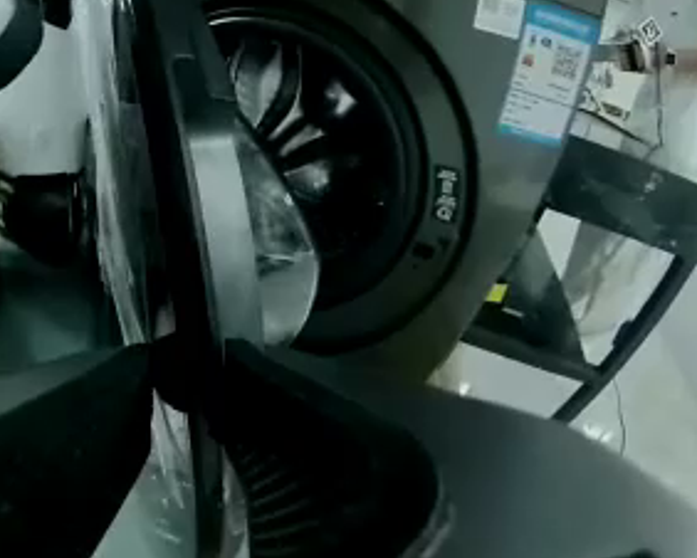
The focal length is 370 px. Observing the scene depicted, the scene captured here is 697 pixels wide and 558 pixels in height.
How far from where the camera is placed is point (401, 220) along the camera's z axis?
411mm

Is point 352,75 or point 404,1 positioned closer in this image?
point 404,1

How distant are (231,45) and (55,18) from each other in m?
0.50

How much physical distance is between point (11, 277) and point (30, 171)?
28.6 cm

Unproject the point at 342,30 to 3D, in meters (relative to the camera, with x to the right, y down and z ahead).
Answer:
(0.009, -0.220, 0.303)

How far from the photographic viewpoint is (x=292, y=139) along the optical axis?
1.341 feet

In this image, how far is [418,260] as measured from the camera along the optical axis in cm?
42.8

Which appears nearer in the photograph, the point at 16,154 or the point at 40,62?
the point at 40,62

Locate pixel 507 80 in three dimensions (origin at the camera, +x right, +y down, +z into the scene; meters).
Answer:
(0.147, -0.156, 0.305)

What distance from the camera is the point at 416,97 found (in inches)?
13.03

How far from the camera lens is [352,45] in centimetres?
31.0

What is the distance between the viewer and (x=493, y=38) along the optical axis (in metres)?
0.29

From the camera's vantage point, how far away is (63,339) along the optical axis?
646 millimetres

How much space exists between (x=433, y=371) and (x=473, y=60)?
36.7cm

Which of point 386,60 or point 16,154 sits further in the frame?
point 16,154

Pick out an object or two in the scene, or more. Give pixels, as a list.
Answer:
- person (680, 25)

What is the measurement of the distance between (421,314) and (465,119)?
224 millimetres

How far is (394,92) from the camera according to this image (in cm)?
33.2
